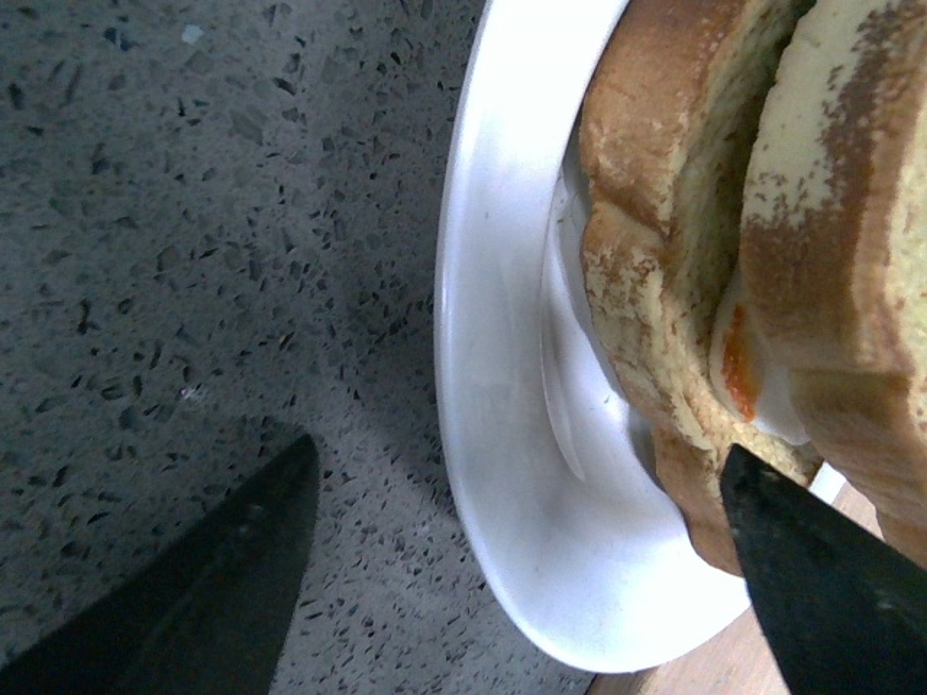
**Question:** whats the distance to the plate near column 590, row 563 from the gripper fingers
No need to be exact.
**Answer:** Approximately 32 mm.

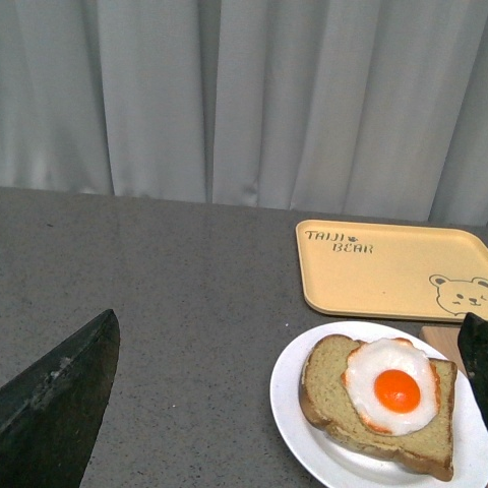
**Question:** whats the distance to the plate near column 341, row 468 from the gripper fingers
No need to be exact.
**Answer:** Approximately 288 mm.

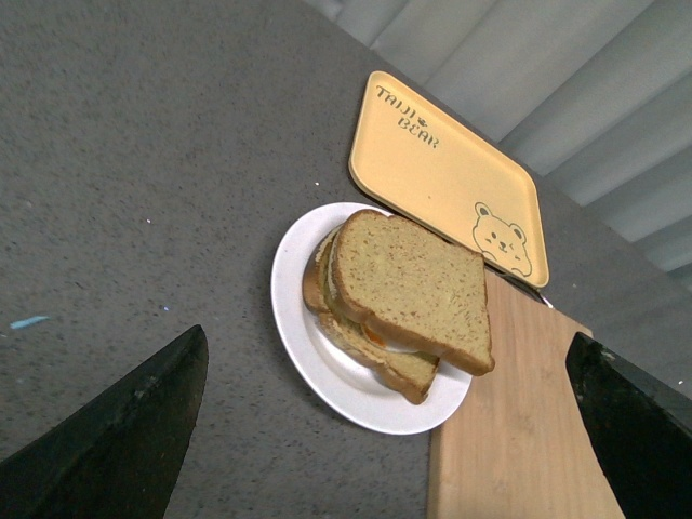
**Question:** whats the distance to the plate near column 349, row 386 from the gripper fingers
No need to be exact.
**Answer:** Approximately 222 mm.

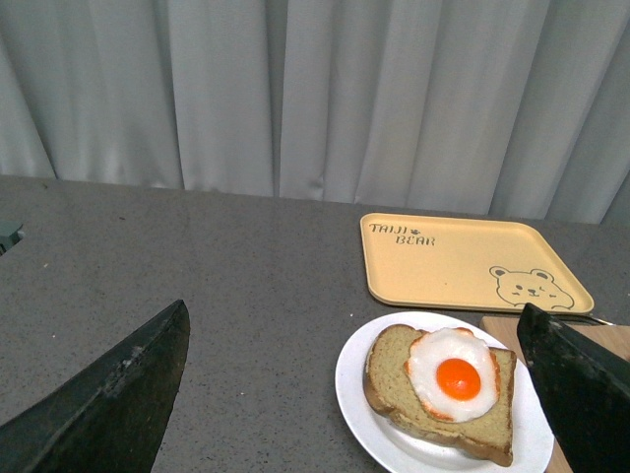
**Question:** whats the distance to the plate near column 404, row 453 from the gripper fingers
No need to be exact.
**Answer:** Approximately 288 mm.

